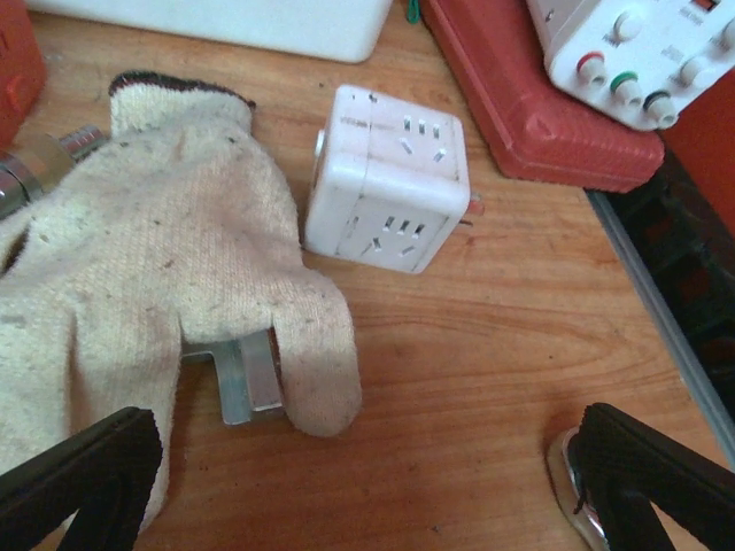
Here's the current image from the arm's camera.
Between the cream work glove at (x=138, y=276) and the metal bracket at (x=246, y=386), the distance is 0.048 meters.
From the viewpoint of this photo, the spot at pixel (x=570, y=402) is 0.201 meters away.
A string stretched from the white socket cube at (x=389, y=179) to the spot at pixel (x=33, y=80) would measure 0.171 meters.
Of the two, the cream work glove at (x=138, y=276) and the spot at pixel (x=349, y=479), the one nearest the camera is the cream work glove at (x=138, y=276).
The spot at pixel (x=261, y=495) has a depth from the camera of 0.145 meters.
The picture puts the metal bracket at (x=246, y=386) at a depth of 0.145 meters.
